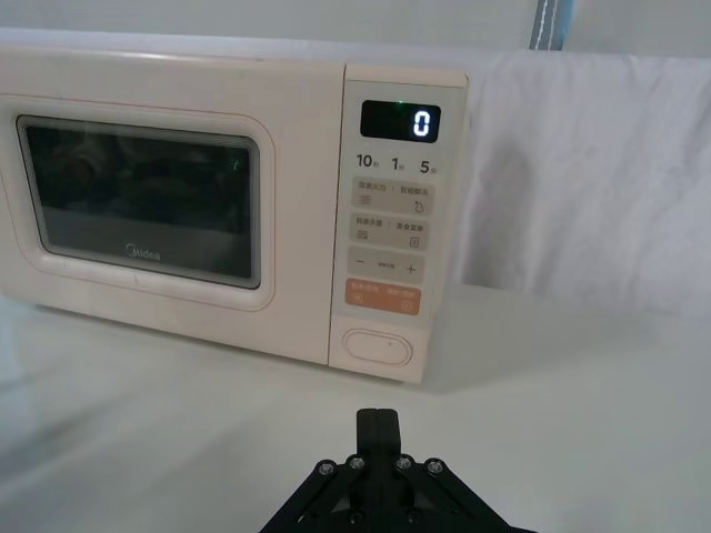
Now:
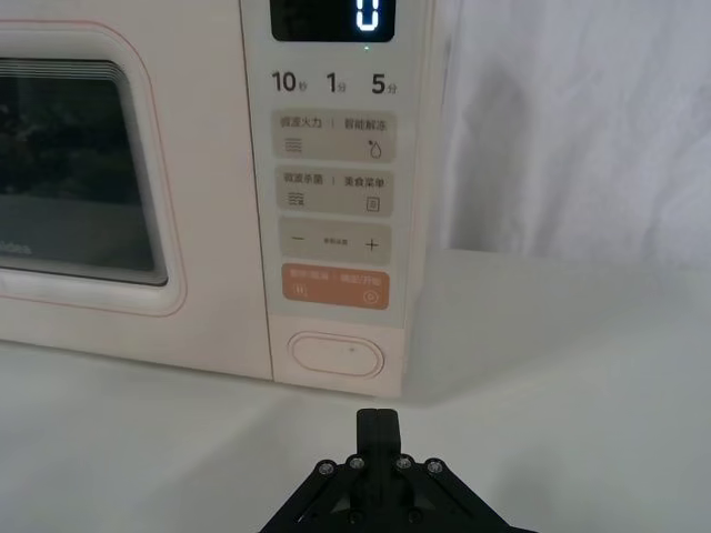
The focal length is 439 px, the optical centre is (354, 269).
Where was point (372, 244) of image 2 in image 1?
[411, 269]
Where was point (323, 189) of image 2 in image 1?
[382, 229]
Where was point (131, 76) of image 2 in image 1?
[263, 148]
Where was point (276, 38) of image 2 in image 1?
[362, 134]
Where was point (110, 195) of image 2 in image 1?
[230, 223]
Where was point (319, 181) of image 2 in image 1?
[379, 224]
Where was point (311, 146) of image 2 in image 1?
[377, 201]
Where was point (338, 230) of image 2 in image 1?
[389, 257]
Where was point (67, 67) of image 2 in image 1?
[220, 139]
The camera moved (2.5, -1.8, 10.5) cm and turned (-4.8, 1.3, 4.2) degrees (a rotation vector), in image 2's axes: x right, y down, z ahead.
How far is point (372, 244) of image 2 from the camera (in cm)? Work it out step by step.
In image 1: (411, 269)
Lens distortion: small
Corrected for the turn = (411, 269) rotated by (4.8, -1.3, -4.2) degrees = (400, 228)
Shift in x = 400 − 372 = 28 px
Pixels from centre = 400 − 354 = 46 px
Depth = (focal length × move right − pixels from centre × move ahead) / shift = (439 × 2.5 − 46 × 10.5) / 28 = (1097.5 − 483) / 28 = 614.5 / 28 = 21.9 cm
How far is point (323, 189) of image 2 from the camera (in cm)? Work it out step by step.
In image 1: (382, 229)
Lens distortion: small
Corrected for the turn = (382, 229) rotated by (4.8, -1.3, -4.2) degrees = (368, 190)
Shift in x = 368 − 323 = 45 px
Pixels from centre = 368 − 354 = 14 px
Depth = (focal length × move right − pixels from centre × move ahead) / shift = (439 × 2.5 − 14 × 10.5) / 45 = (1097.5 − 147) / 45 = 950.5 / 45 = 21.1 cm
